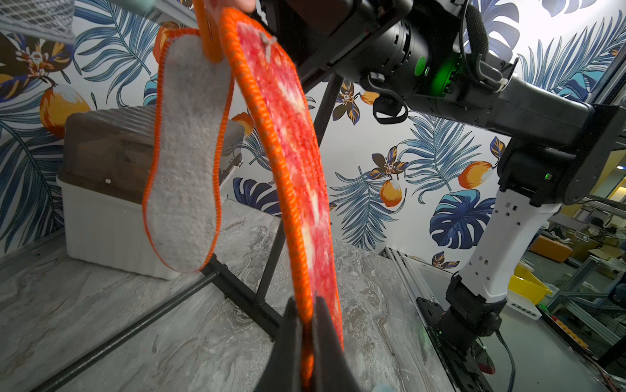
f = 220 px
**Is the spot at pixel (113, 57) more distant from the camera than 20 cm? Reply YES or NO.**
YES

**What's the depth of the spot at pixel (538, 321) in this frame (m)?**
0.71 m

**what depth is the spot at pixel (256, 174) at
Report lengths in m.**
0.72 m

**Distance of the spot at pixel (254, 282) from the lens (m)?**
0.43 m

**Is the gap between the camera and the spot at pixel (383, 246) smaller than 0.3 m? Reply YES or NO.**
NO

